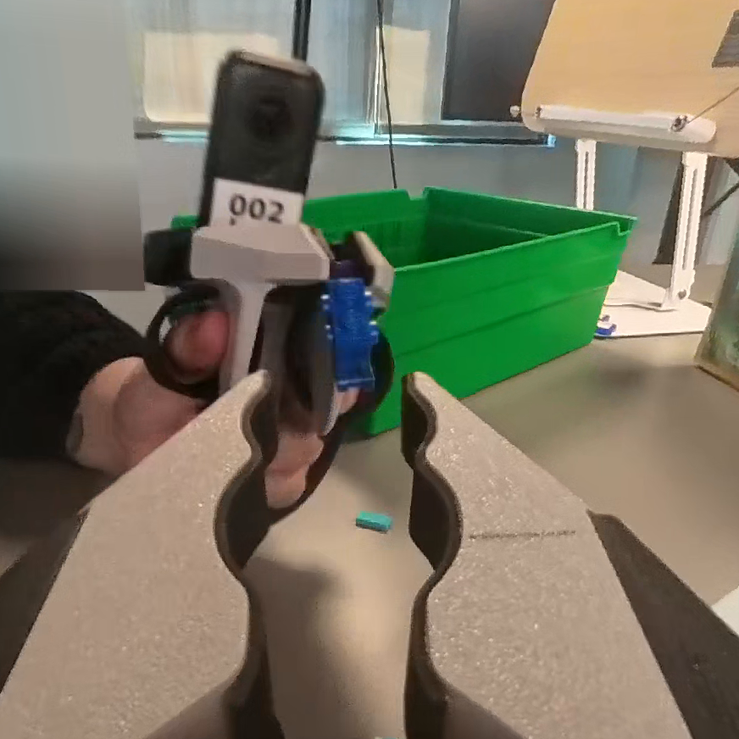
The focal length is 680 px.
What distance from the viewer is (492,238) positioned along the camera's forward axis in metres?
0.626

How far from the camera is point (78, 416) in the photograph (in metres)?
0.331

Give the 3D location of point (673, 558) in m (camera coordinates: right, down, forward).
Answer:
(0.138, 0.089, 0.308)

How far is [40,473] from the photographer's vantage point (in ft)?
1.120

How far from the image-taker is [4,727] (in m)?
0.062

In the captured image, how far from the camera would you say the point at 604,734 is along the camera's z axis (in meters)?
0.064

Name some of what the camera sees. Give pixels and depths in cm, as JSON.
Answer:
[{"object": "bench", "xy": [630, 471], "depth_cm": 38.3}]

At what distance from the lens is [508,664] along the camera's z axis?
0.232ft

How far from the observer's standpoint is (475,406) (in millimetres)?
457

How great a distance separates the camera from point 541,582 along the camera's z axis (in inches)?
3.22
